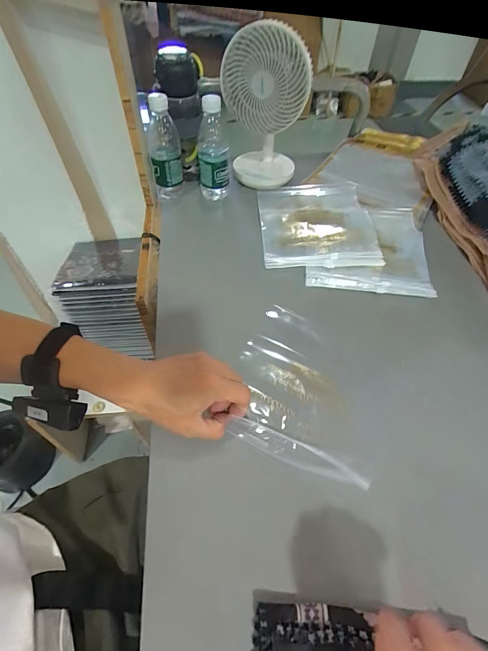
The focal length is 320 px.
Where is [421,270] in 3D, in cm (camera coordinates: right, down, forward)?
(29.0, -8.9, 53.0)

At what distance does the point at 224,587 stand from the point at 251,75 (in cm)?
74.6

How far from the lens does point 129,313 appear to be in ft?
2.25

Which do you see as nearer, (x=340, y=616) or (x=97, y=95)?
(x=340, y=616)

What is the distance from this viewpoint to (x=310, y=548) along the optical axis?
31.3 centimetres

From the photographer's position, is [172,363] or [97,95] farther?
[97,95]

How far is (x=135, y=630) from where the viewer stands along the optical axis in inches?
15.25

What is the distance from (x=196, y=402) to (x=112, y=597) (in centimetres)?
25.8

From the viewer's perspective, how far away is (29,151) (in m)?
0.60

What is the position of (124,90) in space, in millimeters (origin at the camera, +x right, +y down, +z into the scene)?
(-180, -353, 488)

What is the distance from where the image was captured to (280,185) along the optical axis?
0.68m

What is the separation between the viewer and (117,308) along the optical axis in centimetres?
67.3

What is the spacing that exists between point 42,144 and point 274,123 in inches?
16.86

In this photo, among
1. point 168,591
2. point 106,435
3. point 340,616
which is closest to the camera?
point 340,616

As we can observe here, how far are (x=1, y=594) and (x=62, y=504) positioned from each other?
163 millimetres

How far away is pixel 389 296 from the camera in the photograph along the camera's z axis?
509 mm

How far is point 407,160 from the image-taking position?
734 millimetres

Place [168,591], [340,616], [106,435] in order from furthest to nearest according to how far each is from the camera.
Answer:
[106,435] → [168,591] → [340,616]

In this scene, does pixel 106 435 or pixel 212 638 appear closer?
pixel 212 638

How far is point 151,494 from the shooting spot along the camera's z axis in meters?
0.38

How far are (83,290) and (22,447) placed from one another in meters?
0.63

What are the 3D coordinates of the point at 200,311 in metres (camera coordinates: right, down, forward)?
(-0.068, -0.021, 0.507)
